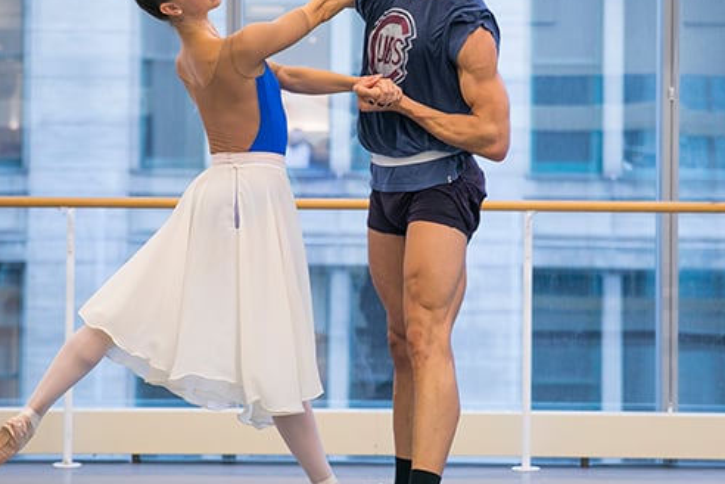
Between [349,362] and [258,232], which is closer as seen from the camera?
[258,232]

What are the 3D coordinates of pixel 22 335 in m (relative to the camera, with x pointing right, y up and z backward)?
(-1.32, -0.36, -10.86)

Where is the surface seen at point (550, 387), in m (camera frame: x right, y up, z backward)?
(0.73, -0.57, -10.95)

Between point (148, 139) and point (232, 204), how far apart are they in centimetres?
497

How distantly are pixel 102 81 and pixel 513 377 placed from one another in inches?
78.2

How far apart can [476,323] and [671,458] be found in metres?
1.39

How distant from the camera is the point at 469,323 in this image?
11.1 metres

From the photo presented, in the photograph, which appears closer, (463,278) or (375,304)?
(463,278)

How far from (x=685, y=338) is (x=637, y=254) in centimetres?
38

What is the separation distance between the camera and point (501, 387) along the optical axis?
36.1ft

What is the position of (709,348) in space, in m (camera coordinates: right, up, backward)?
(1.35, -0.41, -10.88)

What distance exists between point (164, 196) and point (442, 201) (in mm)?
4754

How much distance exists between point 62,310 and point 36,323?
11 cm

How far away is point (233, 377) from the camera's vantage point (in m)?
5.90

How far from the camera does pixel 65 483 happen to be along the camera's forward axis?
347 inches

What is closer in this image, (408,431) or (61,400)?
(408,431)

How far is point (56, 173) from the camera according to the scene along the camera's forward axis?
1092 cm

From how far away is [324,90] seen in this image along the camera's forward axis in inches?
259

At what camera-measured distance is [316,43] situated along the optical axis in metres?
11.1

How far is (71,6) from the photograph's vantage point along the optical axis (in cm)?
1097

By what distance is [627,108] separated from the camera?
36.0ft
